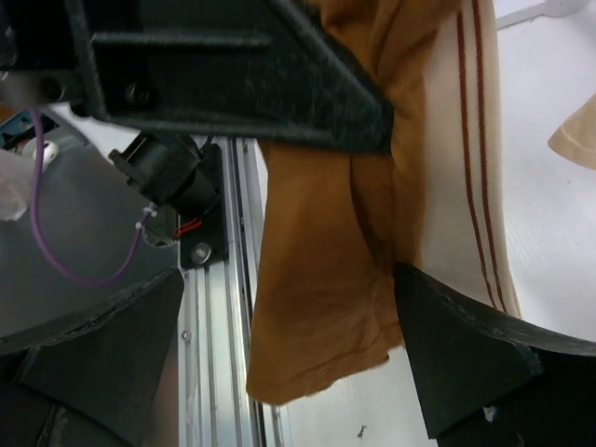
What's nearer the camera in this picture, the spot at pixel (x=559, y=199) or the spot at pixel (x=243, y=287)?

spot at pixel (x=559, y=199)

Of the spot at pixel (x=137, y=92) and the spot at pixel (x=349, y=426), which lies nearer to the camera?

spot at pixel (x=137, y=92)

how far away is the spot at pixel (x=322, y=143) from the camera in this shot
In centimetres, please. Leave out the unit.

9.2

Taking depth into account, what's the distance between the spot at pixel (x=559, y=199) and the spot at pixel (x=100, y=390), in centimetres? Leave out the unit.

42.0

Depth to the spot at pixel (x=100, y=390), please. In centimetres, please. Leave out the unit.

8.8

